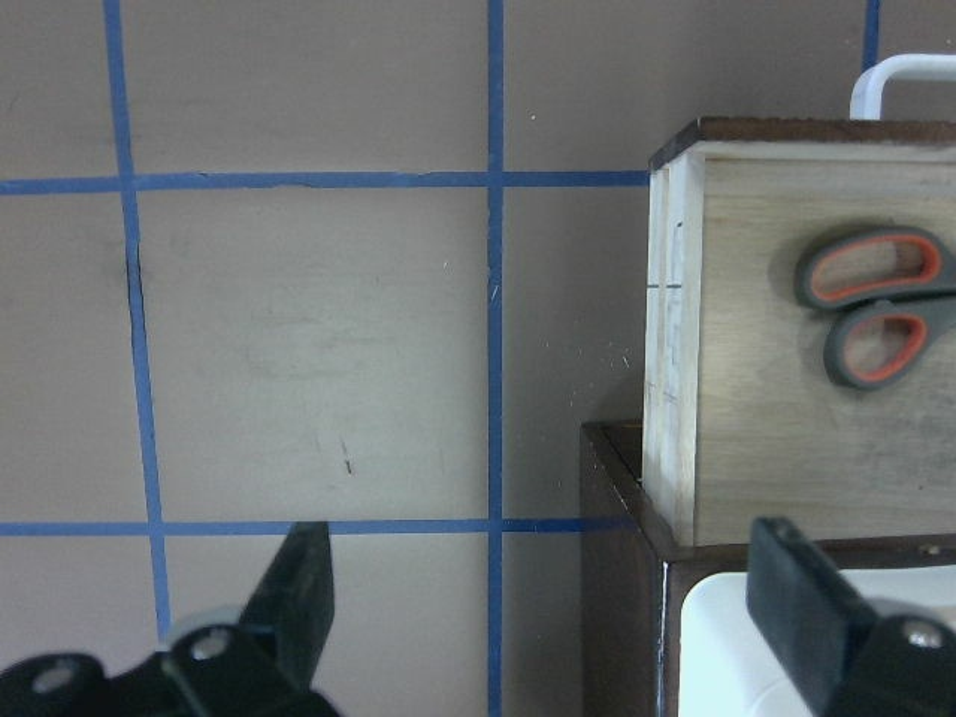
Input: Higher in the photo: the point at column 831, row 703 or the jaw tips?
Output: the jaw tips
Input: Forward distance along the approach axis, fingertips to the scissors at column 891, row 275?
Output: 19.4 cm
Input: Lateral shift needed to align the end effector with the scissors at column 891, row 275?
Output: 17.8 cm right
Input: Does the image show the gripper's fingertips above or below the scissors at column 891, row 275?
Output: below
